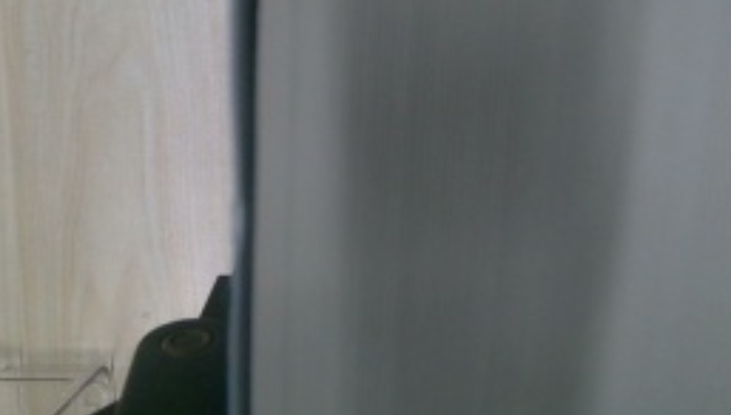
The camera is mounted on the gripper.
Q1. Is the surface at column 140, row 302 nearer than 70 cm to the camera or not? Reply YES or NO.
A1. YES.

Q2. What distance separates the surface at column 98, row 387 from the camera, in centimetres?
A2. It's roughly 29.0 cm from the lens.

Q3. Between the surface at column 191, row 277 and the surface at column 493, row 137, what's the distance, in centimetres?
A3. 24.8 cm

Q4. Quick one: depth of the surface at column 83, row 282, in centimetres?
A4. Close to 28.1 cm.

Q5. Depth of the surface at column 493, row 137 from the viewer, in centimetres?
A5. That's 5.3 cm.

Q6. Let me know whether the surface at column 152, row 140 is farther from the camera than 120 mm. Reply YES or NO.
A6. YES.

